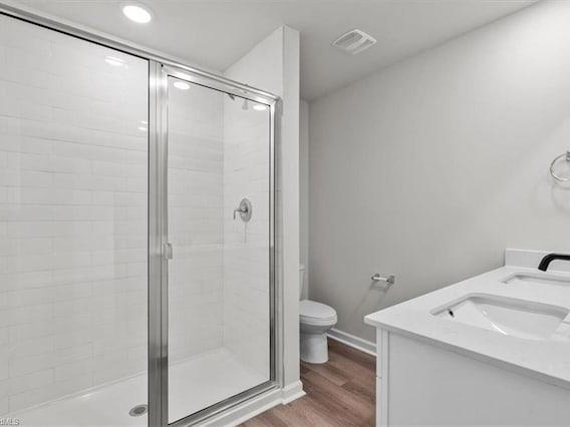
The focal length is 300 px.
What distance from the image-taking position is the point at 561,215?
1.55 meters

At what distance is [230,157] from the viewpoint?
1.87 metres

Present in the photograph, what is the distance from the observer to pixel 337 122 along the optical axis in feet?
9.28

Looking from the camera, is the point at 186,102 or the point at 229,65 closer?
the point at 186,102

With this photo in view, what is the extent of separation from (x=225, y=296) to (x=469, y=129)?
1899 millimetres

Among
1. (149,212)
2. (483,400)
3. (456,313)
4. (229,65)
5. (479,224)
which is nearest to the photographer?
(483,400)

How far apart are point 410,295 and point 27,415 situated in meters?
2.50

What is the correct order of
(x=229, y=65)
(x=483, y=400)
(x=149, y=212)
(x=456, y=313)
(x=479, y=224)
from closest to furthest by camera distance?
(x=483, y=400)
(x=456, y=313)
(x=149, y=212)
(x=479, y=224)
(x=229, y=65)

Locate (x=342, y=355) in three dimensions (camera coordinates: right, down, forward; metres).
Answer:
(0.48, 1.17, 2.48)

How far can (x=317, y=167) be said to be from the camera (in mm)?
3038

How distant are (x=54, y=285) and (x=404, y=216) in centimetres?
236

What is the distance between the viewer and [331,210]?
2880mm

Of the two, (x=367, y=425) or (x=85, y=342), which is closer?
(x=367, y=425)

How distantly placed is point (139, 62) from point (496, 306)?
202 centimetres

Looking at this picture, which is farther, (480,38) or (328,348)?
(328,348)

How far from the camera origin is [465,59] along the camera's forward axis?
195 centimetres

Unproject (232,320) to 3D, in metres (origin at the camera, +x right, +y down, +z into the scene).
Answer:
(-0.33, 0.68, 1.94)

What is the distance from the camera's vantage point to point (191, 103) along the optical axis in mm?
1712

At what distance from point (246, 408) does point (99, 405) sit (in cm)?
91

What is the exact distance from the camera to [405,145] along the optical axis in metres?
2.28

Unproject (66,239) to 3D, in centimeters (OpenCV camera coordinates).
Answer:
(-132, 16, 189)

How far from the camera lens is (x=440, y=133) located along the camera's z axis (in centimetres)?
208

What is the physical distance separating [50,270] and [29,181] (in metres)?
0.52
